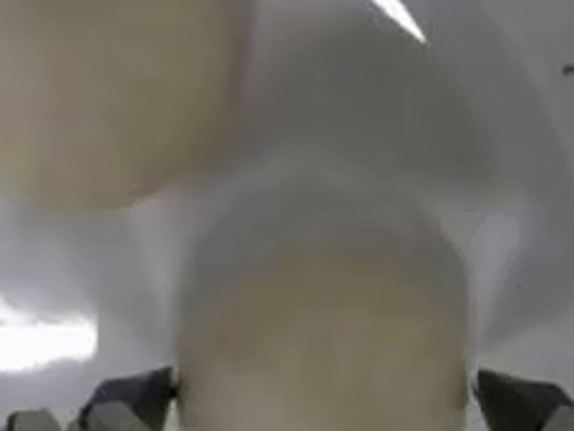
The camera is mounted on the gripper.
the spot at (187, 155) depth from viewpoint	21.9 centimetres.
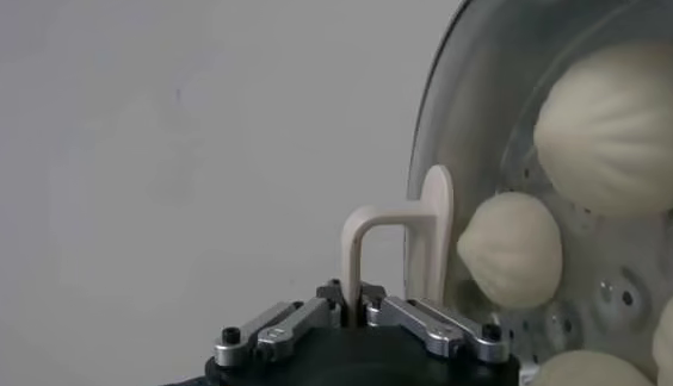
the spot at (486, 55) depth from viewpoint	23.1 centimetres.
